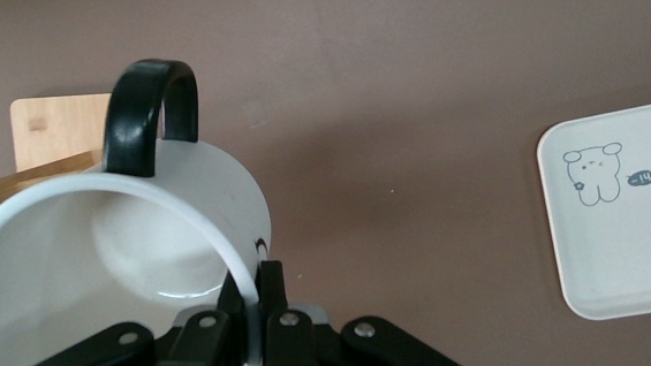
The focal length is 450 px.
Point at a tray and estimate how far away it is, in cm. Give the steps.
Location: (593, 158)
Edge pixels: (593, 116), (593, 319)
Size in the image = 319 - 116 = 203 px
Real size ≈ 22.1 cm
Distance = focal length × real size / size in the image = 450 × 22.1 / 203 = 49.0 cm
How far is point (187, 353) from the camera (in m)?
0.101
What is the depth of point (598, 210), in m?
0.474
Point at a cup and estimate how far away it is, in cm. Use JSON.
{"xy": [135, 238], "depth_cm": 20.6}
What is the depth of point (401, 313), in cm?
50.5
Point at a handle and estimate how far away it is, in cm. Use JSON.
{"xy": [152, 86], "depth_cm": 14.3}
